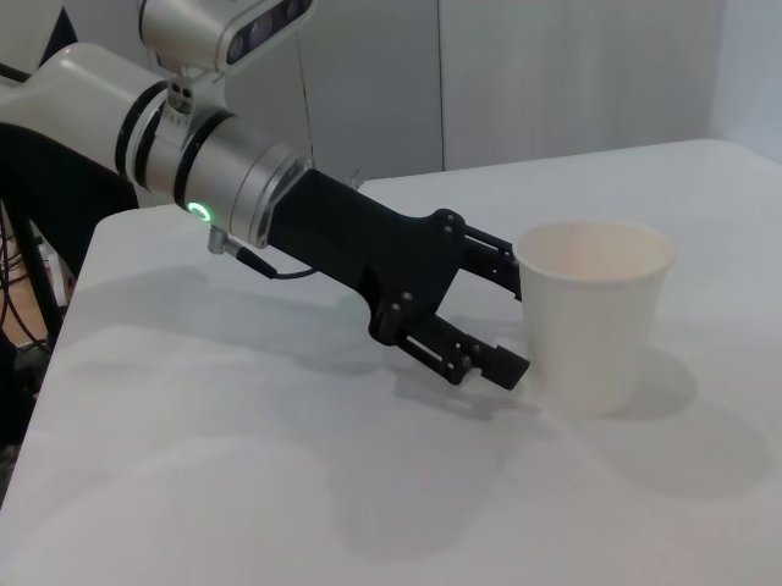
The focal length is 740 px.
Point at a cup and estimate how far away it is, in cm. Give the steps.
Location: (579, 335)
Edge pixels: (591, 219), (615, 412)
Apparent span = sqrt((615 - 591)^2 + (412 - 219)^2) = 194 px
True span: about 9.9 cm
Distance = focal length * true span / apparent span = 740 * 9.9 / 194 = 37.8 cm
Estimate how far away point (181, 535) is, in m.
0.312
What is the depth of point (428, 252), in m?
0.342
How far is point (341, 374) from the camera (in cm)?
41.0
